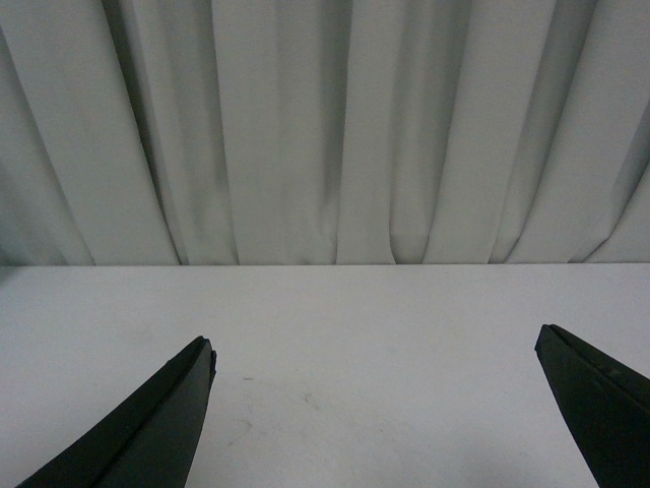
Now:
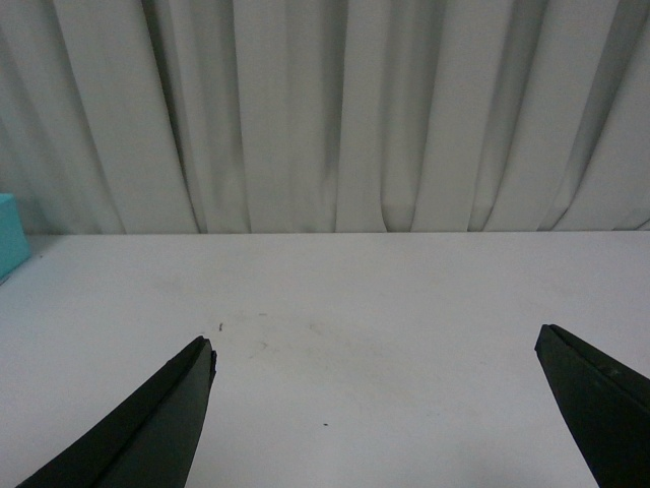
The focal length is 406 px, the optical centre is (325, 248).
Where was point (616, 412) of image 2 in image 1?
on the gripper
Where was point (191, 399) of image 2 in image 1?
on the gripper
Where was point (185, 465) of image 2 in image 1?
on the gripper
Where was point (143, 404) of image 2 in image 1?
on the gripper
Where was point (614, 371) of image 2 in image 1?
on the gripper
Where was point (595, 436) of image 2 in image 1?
on the gripper
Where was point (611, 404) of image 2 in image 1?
on the gripper
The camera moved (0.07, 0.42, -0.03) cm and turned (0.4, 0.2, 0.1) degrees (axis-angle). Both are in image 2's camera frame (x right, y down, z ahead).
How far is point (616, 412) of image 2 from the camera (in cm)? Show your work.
Same point in image 1: it moves with the camera, so can't triangulate
Estimated depth ≈ 7.6 cm
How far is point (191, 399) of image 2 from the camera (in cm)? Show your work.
Same point in image 1: it moves with the camera, so can't triangulate
Estimated depth ≈ 8.7 cm
